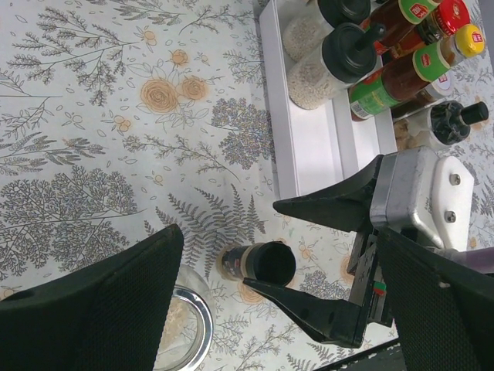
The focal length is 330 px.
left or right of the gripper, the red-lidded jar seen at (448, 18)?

right

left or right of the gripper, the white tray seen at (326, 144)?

right

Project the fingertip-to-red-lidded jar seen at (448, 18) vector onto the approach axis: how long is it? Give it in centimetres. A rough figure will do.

36 cm

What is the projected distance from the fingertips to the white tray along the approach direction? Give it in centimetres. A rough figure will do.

26 cm

